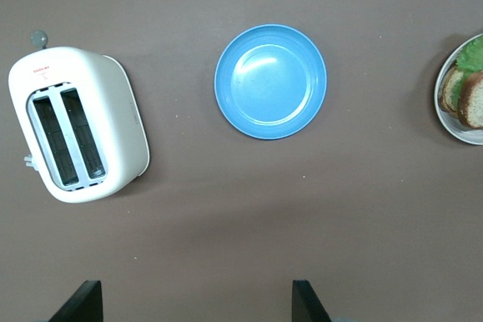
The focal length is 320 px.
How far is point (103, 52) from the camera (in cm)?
58.7
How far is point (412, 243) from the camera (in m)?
0.651
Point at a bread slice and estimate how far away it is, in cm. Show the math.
Position in the image: (470, 98)
Edge pixels: (470, 75), (470, 127)
Span in pixels = 127 - 75 = 52 px
Actual span ≈ 8.6 cm
Distance from the camera = focal length * actual span / span in pixels = 320 * 8.6 / 52 = 52.9 cm
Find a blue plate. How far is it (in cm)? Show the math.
Position in the image: (270, 77)
Edge pixels: (270, 24), (270, 138)
Span in pixels = 138 - 24 = 114 px
Actual span ≈ 19.8 cm
Distance from the camera = focal length * actual span / span in pixels = 320 * 19.8 / 114 = 55.6 cm
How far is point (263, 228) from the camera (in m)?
0.650
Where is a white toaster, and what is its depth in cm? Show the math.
Position in the image: (72, 95)
Edge pixels: (60, 46), (98, 198)
Span in pixels = sqrt((98 - 60)^2 + (198 - 46)^2) = 157 px
Actual span ≈ 21.5 cm
Distance from the camera = focal length * actual span / span in pixels = 320 * 21.5 / 157 = 43.8 cm
